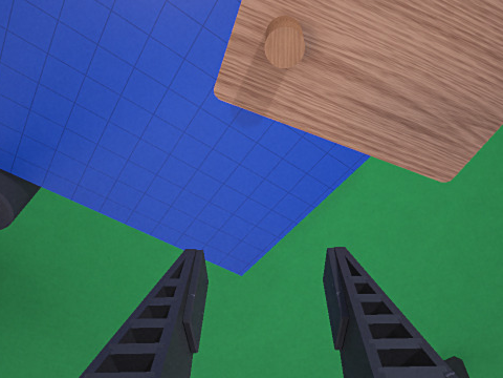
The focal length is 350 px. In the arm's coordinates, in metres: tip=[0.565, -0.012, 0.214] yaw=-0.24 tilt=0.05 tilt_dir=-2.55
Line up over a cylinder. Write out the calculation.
Cylinder: at (284, 42)
Going straight down, the gripper lands at: (272, 55)
Gap right in the image: about 0.009 m
Gap up in the image: about 0.009 m
Image right, in the arm's axes = (cos(yaw), sin(yaw)) = (cos(-0.24), sin(-0.24)) = (0.971, -0.238)
Image up, in the arm's axes = (-sin(yaw), cos(yaw)) = (0.238, 0.971)
Move = gap right * image right + gap up * image up = 0.009 * (0.971, -0.238) + 0.009 * (0.238, 0.971) = (0.011, 0.007) m
Target = tip + move = (0.565, -0.012) + (0.011, 0.007) = (0.576, -0.005) m
Length of the move = sqrt(0.011^2 + 0.007^2) = 0.013 m
Lined up before the move (within 0.02 m)? 0.013 < 0.02, so yes
